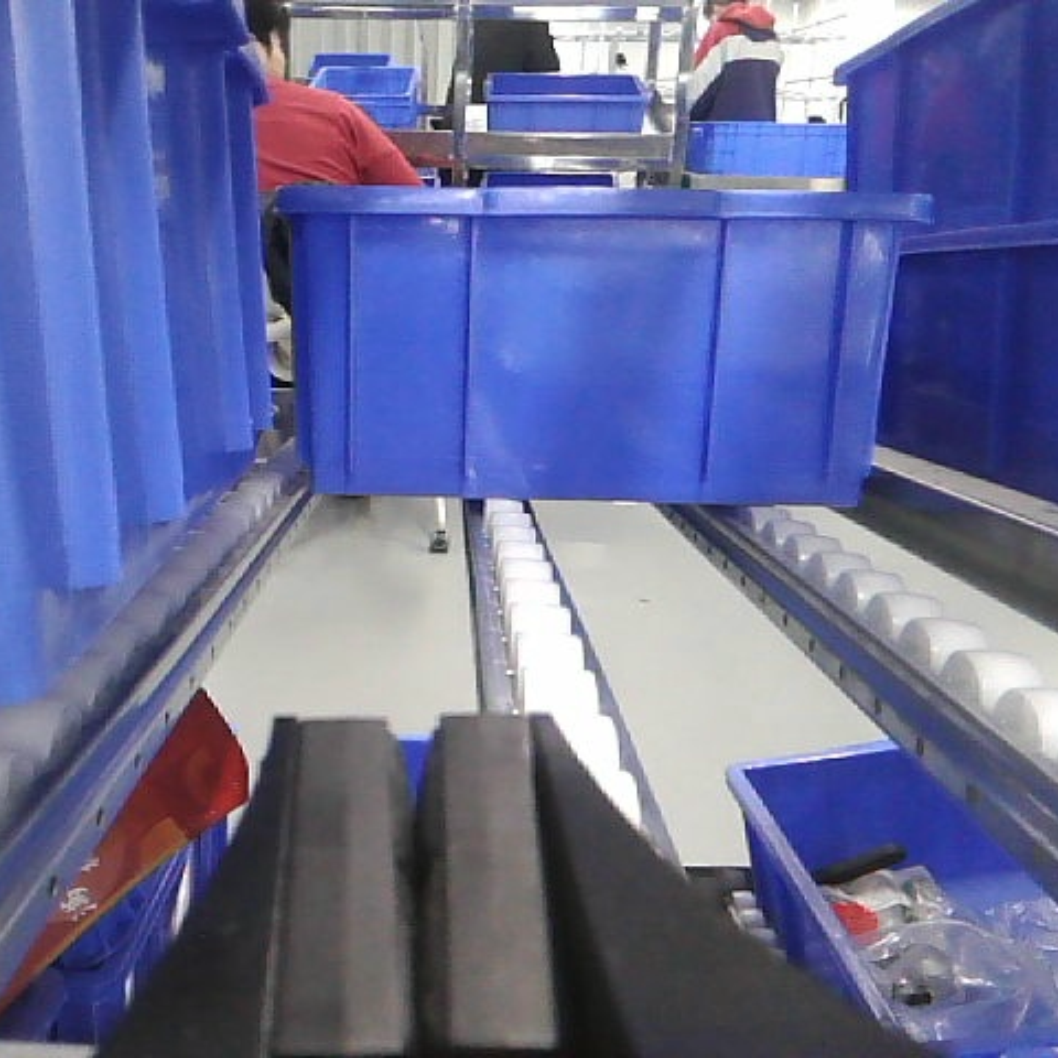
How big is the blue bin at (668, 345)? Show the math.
Real span: about 32.0 cm
Edge pixels: (295, 338), (882, 350)
Span in pixels = sqrt((882 - 295)^2 + (350 - 338)^2) = 587 px
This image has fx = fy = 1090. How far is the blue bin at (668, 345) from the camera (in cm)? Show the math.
Depth = focal length * real span / span in pixels = 1090 * 32.0 / 587 = 59.4 cm
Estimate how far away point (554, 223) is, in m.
0.591
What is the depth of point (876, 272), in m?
0.588
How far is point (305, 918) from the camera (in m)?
0.082
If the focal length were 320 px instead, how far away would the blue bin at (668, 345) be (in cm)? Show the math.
Depth = focal length * real span / span in pixels = 320 * 32.0 / 587 = 17.4 cm
